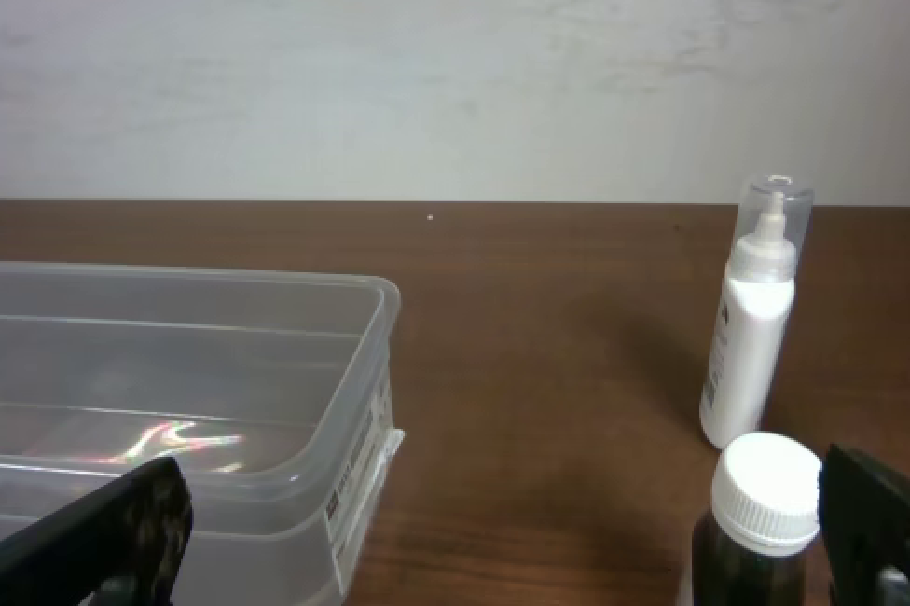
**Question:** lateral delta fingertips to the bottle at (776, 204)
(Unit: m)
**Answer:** 0.135 meters right

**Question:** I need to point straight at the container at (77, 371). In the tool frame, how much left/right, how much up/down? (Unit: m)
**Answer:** 0.237 meters left / 0.130 meters down

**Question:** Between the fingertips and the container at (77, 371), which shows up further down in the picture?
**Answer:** the fingertips

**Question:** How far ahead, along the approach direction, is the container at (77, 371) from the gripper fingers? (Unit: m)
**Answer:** 0.221 meters

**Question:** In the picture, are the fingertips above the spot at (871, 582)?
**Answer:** yes

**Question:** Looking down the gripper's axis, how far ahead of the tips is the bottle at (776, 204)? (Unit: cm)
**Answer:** 19.3 centimeters

